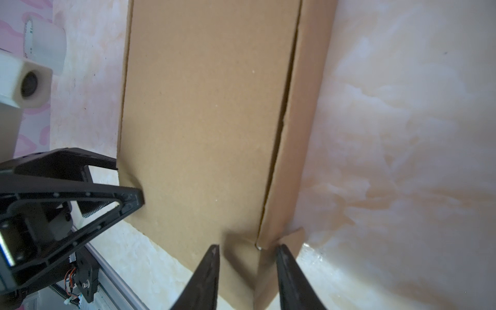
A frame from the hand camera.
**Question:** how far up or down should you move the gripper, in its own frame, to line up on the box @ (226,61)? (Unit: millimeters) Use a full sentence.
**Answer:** In the eye-in-hand camera, the up/down gap between the gripper's aim and the box is 88 mm up.

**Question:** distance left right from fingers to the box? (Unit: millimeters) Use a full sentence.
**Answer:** With respect to the gripper tips, the lateral displacement of the box is 9 mm left.

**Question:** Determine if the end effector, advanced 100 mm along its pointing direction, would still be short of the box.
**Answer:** No

